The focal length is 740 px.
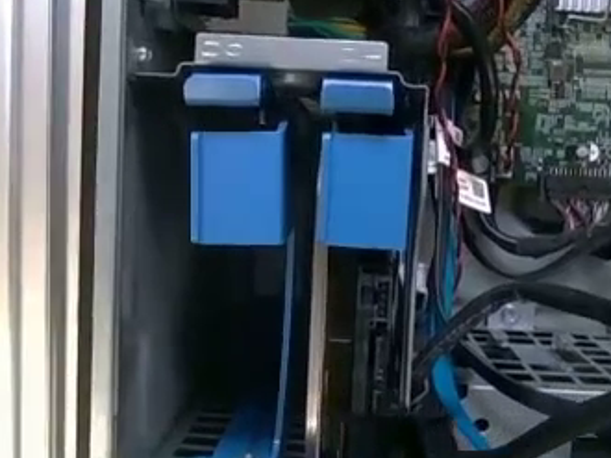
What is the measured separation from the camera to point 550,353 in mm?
265

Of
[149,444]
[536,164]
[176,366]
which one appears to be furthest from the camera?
[536,164]

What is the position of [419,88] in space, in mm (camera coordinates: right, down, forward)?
(26, -32, 166)

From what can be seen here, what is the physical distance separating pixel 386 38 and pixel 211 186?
108mm

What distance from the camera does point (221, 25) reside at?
0.205 metres

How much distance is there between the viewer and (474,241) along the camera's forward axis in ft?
1.012

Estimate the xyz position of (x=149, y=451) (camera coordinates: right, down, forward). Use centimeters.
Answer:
(-4.3, 6.1, 20.2)

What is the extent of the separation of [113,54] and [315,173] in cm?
5.5

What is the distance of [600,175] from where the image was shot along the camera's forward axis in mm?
295

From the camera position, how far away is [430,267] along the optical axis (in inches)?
9.07

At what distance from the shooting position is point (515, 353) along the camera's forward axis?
261 millimetres

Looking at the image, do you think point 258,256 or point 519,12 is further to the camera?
point 258,256

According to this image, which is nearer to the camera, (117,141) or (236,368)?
(117,141)

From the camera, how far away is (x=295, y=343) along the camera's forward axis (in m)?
0.210

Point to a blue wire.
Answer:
[441, 390]

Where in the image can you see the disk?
(343, 314)

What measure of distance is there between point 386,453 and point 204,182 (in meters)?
0.075

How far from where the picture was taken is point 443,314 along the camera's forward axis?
23.0cm

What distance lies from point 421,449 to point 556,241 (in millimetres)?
188
